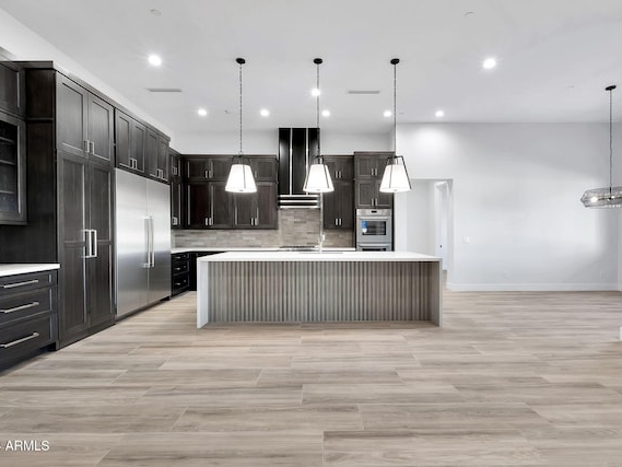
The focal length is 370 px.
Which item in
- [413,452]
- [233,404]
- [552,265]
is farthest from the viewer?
[552,265]

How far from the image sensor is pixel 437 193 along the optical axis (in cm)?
1007

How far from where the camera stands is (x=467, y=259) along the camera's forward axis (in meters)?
6.87

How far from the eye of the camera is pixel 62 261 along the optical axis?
351 cm

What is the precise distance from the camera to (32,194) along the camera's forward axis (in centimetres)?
345

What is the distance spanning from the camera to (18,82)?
3353 mm

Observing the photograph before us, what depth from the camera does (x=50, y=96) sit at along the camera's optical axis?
343 centimetres

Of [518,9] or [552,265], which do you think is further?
[552,265]

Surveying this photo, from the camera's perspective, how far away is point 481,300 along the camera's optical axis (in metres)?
5.96

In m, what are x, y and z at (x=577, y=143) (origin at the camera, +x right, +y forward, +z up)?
(5.12, 6.89, 1.72)

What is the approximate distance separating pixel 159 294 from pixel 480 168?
19.9 ft

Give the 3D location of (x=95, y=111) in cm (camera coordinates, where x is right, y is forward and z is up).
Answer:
(-235, 407, 134)

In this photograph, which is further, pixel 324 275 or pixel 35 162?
pixel 324 275

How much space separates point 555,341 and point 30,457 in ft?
14.0

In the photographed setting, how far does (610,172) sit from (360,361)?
6879mm

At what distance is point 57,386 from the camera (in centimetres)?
268

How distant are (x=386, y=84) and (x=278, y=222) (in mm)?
3469

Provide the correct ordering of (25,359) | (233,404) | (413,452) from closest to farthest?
1. (413,452)
2. (233,404)
3. (25,359)

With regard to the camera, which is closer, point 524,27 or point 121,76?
point 524,27

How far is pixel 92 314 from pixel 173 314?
3.89 ft

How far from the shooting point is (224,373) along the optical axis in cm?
290

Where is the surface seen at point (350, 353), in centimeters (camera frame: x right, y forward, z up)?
(36, 332, -109)

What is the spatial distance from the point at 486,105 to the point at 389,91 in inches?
72.2
